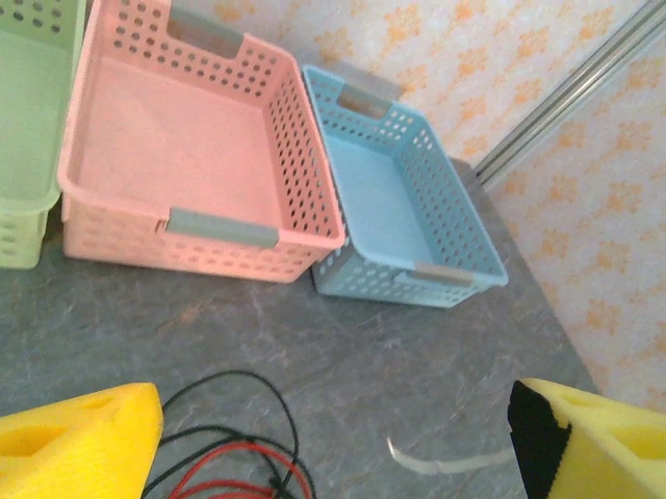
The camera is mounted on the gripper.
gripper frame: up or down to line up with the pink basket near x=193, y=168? Down.
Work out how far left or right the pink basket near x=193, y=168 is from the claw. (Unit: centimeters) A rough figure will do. Left 14 cm.
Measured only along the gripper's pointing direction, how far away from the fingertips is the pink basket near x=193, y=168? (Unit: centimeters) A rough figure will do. ~34 cm.
